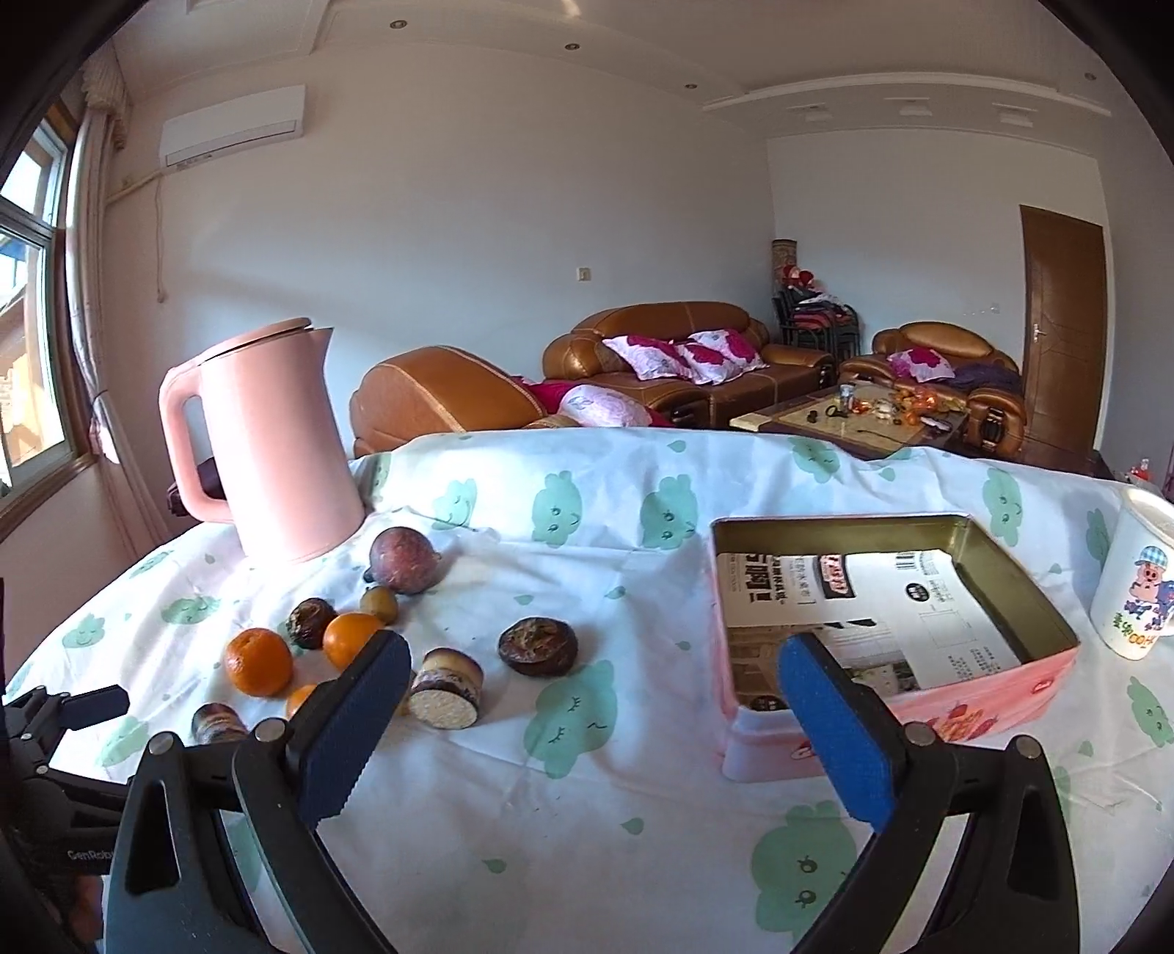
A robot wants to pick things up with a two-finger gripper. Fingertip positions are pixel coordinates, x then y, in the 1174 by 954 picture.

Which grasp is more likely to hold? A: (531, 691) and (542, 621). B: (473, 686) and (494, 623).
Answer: A

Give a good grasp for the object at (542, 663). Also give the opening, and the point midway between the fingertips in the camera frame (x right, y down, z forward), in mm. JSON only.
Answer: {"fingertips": [[531, 705], [542, 611]], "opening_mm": 73, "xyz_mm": [-30, 80, 233]}

